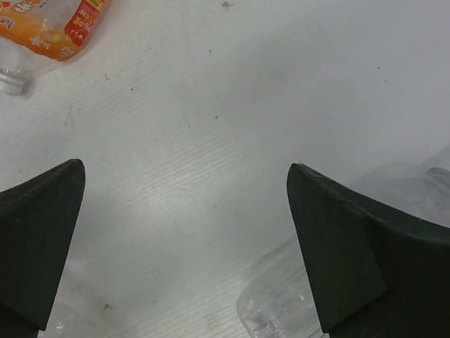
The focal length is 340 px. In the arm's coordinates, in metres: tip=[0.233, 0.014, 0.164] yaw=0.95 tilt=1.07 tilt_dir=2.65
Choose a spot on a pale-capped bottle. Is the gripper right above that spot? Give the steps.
Pale-capped bottle: pixel (407, 191)
Going straight down, the gripper lands at: (230, 182)
Error right in the picture ≈ 0.146 m
Error up in the picture ≈ -0.008 m
Picture right, in the arm's axes = (cos(yaw), sin(yaw)) = (cos(0.95), sin(0.95)) = (0.582, 0.813)
Picture up, in the arm's axes = (-sin(yaw), cos(yaw)) = (-0.813, 0.582)
Move = error right · picture right + error up · picture up = 0.146 · (0.582, 0.813) + (-0.008) · (-0.813, 0.582) = (0.091, 0.114) m
New position = tip + move = (0.233, 0.014) + (0.091, 0.114) = (0.324, 0.128) m
Length of the move = √(0.091² + 0.114²) = 0.146 m
Lined up (within 0.02 m)? 0.146 ≥ 0.02, so no
